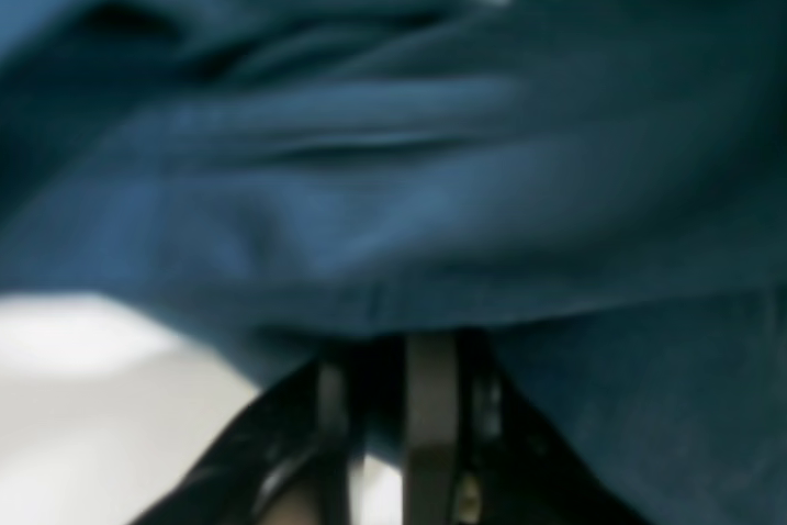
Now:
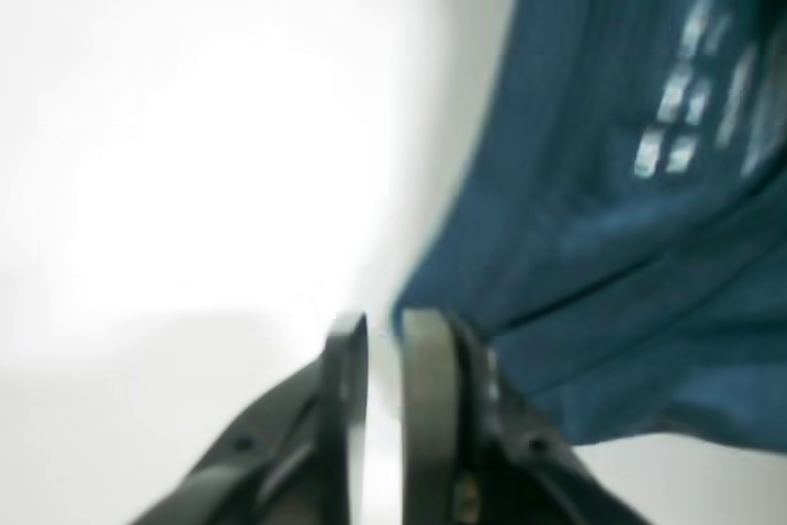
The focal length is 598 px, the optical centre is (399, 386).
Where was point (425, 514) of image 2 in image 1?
on the gripper
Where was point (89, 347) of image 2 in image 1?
out of view
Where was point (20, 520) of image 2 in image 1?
out of view
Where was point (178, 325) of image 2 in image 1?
out of view
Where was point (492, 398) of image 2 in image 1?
on the gripper
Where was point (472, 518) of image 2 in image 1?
on the gripper
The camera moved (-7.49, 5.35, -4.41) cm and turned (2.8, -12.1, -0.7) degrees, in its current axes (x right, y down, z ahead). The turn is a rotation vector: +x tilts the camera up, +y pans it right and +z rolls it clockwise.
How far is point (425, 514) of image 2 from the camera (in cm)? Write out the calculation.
Match in image 1: it moves with the camera, so can't triangulate
Depth by eye ≈ 9.3 cm
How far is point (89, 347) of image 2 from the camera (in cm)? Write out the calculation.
Match in image 1: out of view, so can't triangulate
Depth by eye ≈ 17.7 cm
